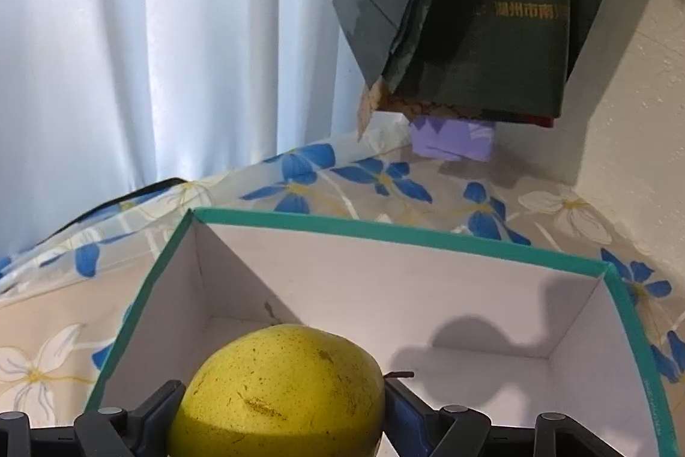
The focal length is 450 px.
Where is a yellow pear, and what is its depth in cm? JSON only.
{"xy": [277, 423], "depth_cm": 10.0}
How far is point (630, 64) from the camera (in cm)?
32.5
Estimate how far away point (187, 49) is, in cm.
41.1
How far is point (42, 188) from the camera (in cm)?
43.1
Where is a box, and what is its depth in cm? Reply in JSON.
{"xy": [507, 331], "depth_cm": 30.0}
